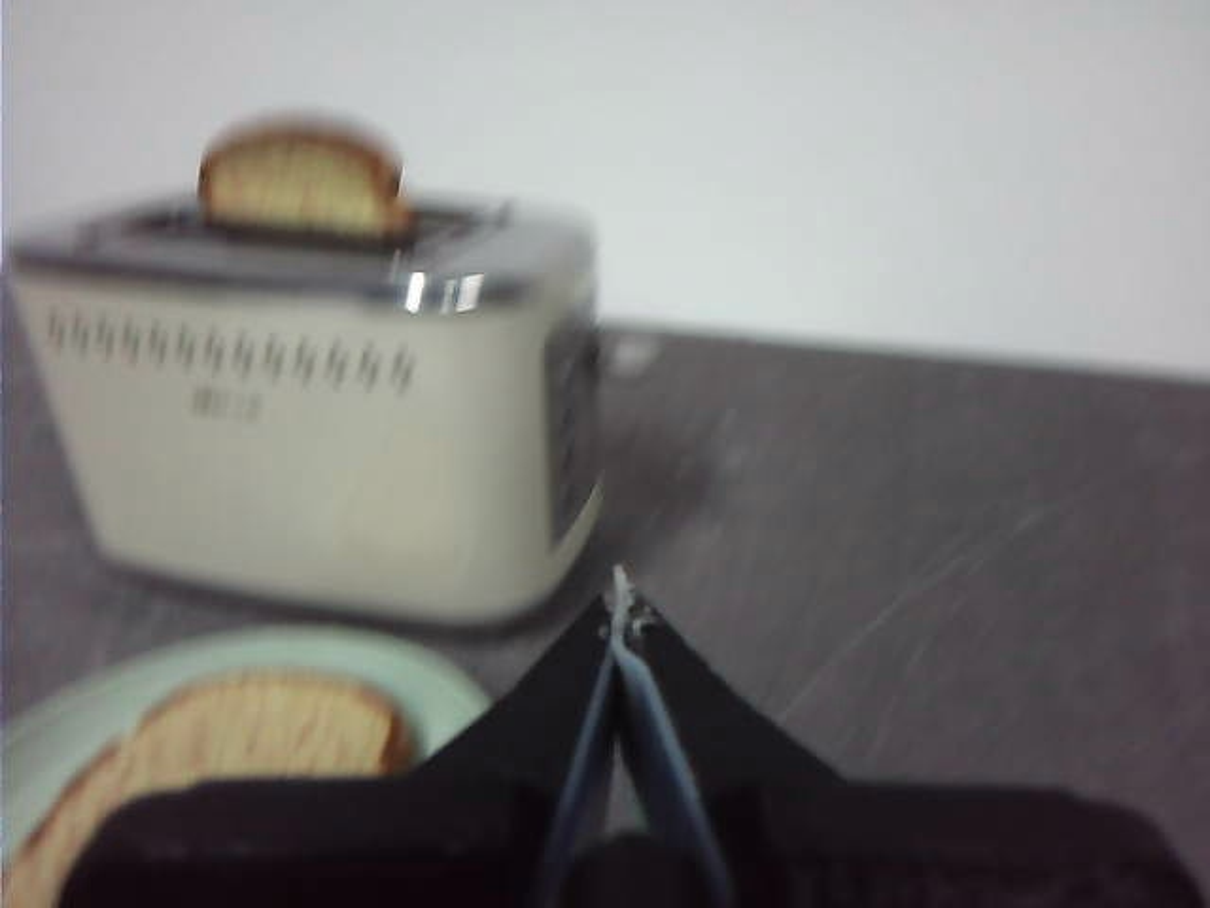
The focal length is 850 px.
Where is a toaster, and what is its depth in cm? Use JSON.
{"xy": [329, 424], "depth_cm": 34.3}
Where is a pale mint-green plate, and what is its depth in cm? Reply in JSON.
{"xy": [65, 729], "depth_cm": 32.8}
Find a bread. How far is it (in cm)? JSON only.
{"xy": [254, 723], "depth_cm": 32.7}
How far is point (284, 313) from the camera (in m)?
0.322
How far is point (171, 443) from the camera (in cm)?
36.9
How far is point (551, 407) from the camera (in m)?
0.366
